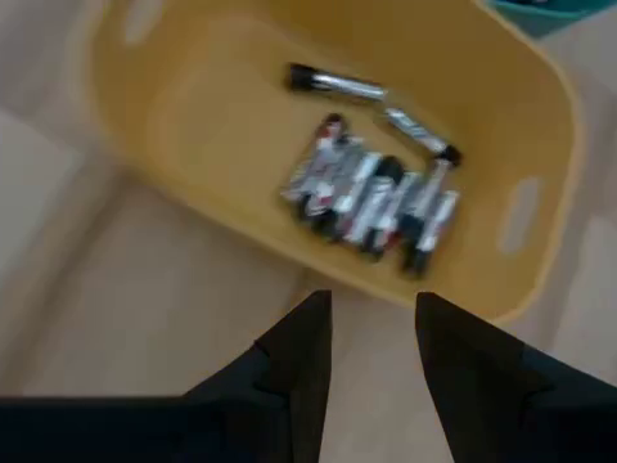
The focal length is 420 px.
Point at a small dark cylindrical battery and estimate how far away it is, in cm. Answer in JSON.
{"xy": [418, 252], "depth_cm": 18.2}
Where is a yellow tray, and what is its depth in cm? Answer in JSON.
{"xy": [207, 126], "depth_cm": 16.6}
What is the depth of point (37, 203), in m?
0.144
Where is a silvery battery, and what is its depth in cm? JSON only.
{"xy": [324, 156], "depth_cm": 17.8}
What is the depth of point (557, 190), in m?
0.153
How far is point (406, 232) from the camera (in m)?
0.182
